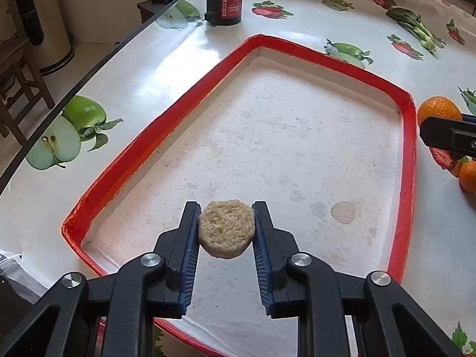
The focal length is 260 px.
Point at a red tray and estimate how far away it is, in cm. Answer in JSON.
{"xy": [135, 160], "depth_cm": 19.4}
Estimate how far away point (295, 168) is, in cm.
21.2
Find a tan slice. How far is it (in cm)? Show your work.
Location: (226, 233)
Edge pixels: (198, 230), (255, 228)
Apparent span = sqrt((255 - 198)^2 + (230 - 228)^2) = 57 px
True span: about 2.3 cm
Distance = focal length * true span / apparent span = 260 * 2.3 / 57 = 10.5 cm
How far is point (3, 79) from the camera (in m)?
1.444
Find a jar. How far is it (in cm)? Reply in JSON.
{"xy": [224, 4], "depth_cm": 36.0}
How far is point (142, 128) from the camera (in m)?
0.241
